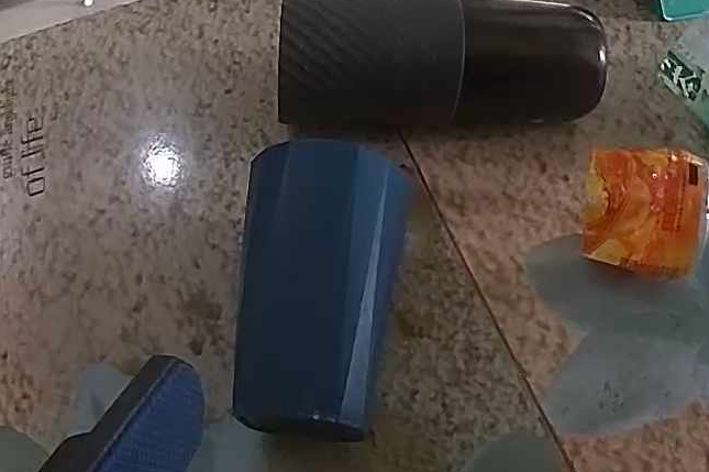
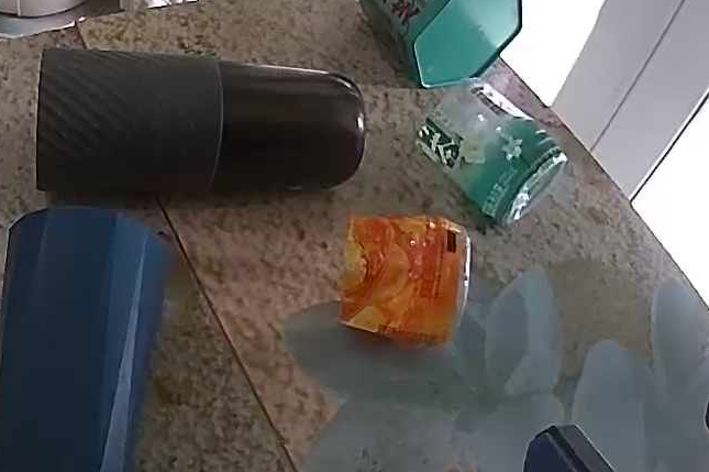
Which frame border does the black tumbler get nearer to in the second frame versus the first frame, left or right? left
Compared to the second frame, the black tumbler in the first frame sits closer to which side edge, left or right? right
